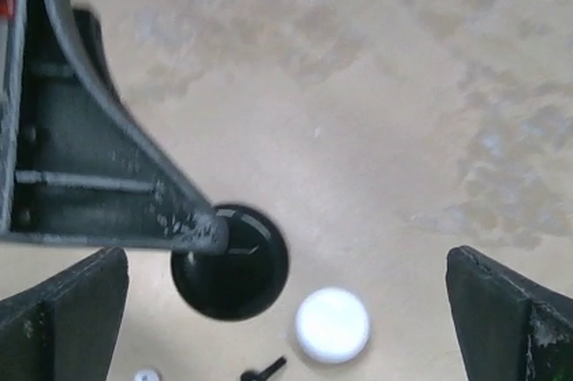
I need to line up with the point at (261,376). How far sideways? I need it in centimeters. left 1.7
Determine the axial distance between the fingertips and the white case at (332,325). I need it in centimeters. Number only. 7.3
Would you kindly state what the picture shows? The picture shows a gripper's view of a mottled beige surface holding a black round object, a white rounded object and a few smaller items, with a dark angular structure at the upper left.
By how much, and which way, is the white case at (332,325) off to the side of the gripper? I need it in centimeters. right 2.8
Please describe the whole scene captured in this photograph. A pale beige surface with blotchy brownish-grey markings fills most of the view. A glossy black round object and a smaller white rounded object rest on it, with a small dark item and a small pale item near the bottom edge. A dark angular structure extends in from the upper left, and dark gripper fingers are visible at the lower left and lower right.
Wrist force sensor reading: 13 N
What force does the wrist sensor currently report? The wrist sensor reports a force of 13 N.
